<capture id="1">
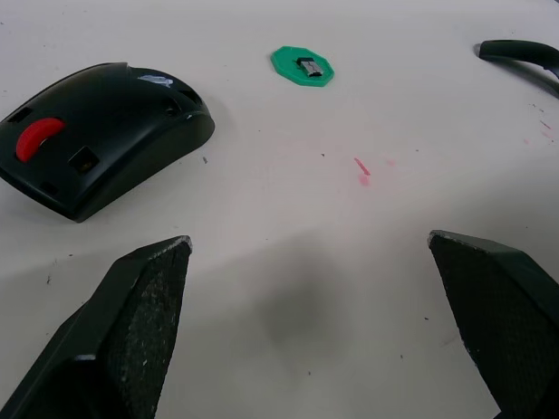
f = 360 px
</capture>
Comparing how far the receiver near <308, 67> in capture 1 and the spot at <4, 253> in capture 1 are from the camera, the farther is the receiver near <308, 67> in capture 1.
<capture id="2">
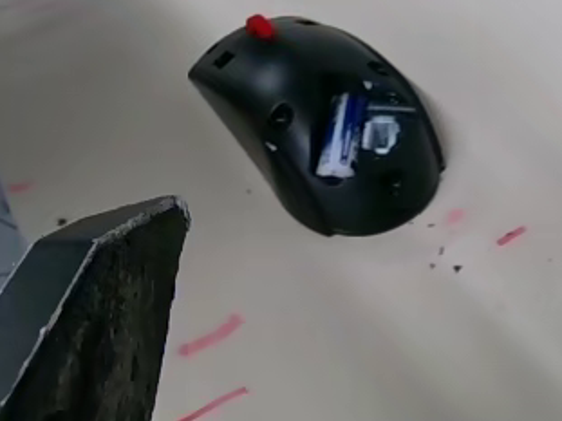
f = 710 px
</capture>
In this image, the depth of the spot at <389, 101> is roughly 237 mm.
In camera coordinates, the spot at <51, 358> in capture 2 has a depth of 65 mm.
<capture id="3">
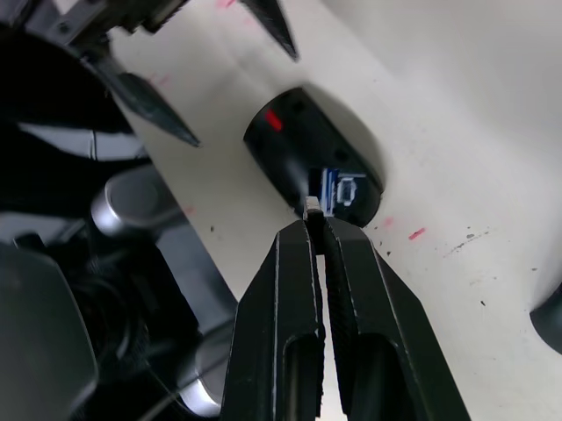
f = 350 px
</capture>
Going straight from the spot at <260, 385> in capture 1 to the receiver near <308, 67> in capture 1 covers 207 mm.
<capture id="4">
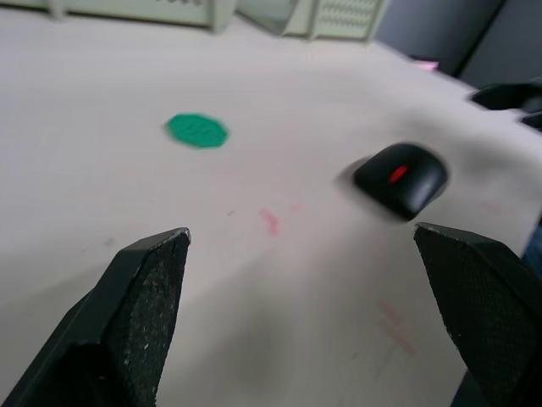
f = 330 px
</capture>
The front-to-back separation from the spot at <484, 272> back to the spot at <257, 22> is 525 mm.
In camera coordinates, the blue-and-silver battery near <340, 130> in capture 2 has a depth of 232 mm.
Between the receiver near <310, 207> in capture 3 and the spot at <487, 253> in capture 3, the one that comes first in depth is the receiver near <310, 207> in capture 3.
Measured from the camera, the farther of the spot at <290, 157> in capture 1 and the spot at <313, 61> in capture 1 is the spot at <313, 61> in capture 1.
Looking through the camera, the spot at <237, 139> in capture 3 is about 262 mm away.
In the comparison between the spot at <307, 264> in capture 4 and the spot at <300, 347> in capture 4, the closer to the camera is the spot at <300, 347> in capture 4.
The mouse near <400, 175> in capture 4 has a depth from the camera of 250 mm.
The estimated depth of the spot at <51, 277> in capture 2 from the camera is 71 mm.
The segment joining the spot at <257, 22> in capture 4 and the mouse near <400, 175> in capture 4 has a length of 478 mm.
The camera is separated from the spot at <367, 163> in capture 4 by 263 mm.
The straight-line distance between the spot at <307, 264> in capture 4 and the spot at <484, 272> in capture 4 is 114 mm.
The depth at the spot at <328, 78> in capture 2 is 241 mm.
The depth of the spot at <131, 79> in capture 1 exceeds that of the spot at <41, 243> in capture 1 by 36 mm.
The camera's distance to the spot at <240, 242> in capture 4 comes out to 179 mm.
